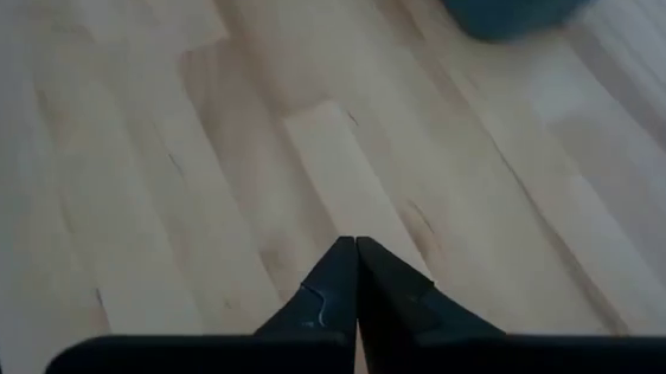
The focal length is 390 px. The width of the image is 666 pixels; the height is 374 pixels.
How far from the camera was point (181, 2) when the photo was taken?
29.2 centimetres

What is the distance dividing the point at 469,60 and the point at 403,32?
56 mm

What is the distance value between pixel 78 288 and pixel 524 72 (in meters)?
0.344

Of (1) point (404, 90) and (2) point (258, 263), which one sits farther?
(1) point (404, 90)

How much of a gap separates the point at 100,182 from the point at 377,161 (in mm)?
181

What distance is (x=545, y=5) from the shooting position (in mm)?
270

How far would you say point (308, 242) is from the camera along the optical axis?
24.3 cm

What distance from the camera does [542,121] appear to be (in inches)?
11.48

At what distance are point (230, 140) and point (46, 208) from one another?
12.0 centimetres

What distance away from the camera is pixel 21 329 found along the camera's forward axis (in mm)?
209

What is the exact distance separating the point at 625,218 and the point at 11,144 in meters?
0.416

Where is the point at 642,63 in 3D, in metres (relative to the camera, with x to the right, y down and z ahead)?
(0.254, -0.102, 0.321)

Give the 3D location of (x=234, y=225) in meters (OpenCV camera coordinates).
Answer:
(-0.062, 0.024, 0.241)

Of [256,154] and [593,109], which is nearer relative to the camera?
[256,154]

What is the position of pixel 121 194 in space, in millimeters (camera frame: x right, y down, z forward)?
(-134, 5, 239)

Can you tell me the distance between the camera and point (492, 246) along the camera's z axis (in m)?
0.255

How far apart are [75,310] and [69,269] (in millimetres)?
25

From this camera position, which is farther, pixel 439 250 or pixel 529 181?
pixel 529 181

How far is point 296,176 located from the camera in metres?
0.256

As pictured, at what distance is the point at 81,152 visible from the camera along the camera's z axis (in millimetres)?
245

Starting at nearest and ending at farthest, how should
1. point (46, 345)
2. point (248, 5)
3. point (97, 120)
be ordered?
point (46, 345) → point (97, 120) → point (248, 5)

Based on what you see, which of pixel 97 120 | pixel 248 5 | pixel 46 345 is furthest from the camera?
pixel 248 5

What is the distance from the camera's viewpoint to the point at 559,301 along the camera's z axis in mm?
248
